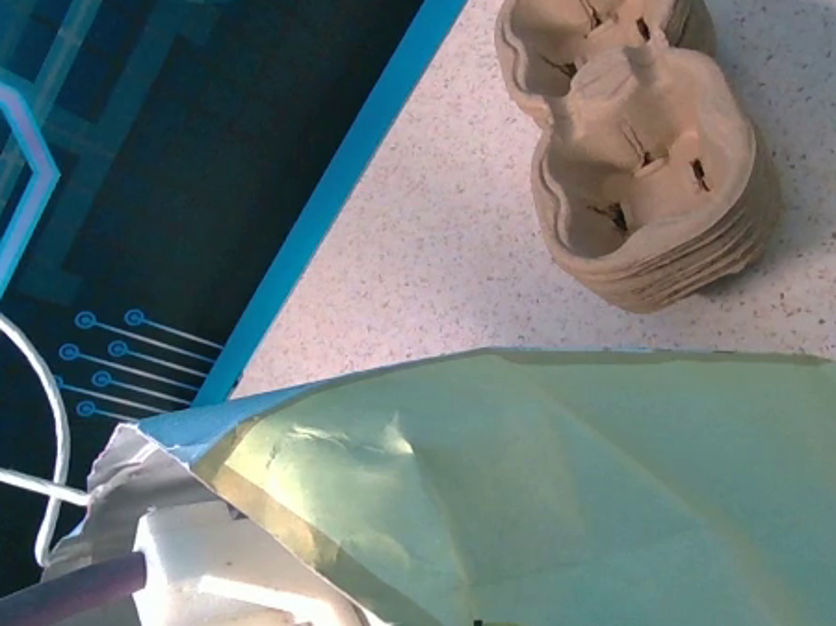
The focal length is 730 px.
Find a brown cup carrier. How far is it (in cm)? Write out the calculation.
Pixel: (656, 179)
Edges: (535, 157), (723, 75)
Apparent size = √((723 − 535)² + (157 − 75)²) = 205 px
Physical size ≈ 9.7 cm
Depth = focal length × physical size / apparent size = 730 × 9.7 / 205 = 34.5 cm
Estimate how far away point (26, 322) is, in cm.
65.2
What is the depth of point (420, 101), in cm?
63.1
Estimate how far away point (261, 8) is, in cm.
61.6
